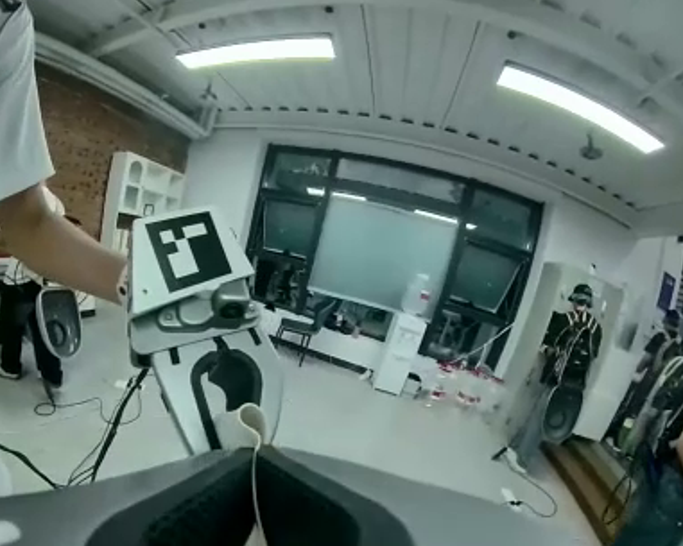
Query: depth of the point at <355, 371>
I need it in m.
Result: 3.09 m
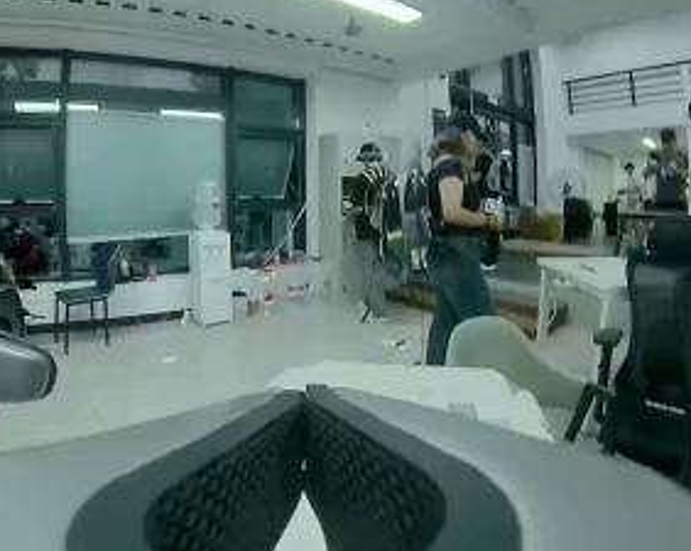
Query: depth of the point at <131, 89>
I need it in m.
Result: 2.89 m
